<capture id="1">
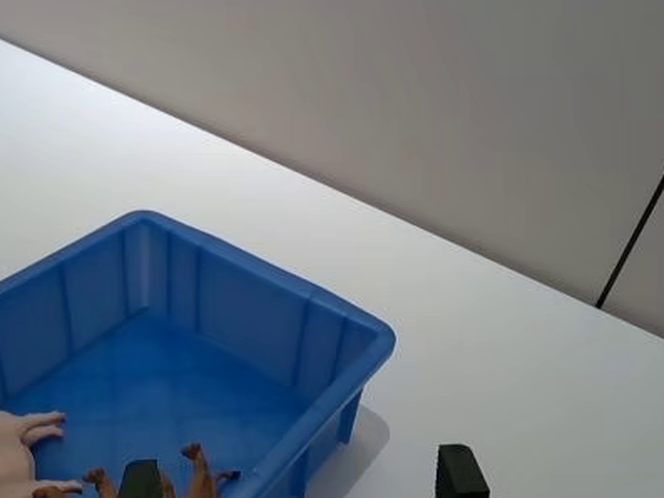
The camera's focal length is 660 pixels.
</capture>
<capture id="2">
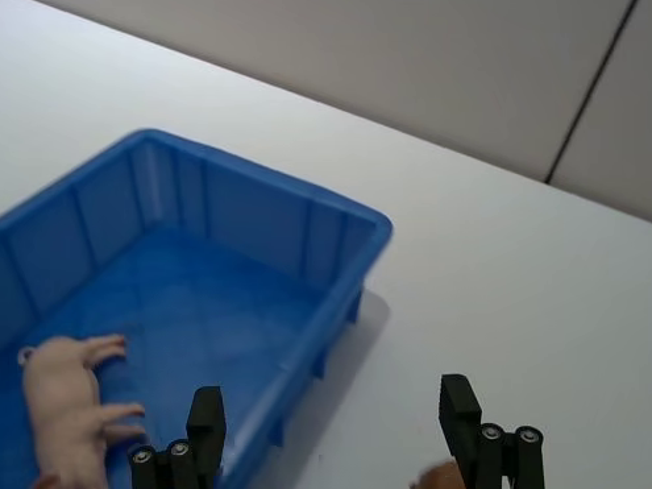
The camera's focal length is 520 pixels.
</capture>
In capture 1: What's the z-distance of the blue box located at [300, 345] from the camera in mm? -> Its depth is about 369 millimetres.
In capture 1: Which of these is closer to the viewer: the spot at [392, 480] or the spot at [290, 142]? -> The spot at [392, 480] is in front.
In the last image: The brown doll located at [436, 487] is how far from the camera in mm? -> 207 millimetres.
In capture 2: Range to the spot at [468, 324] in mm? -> I'd say 344 millimetres.
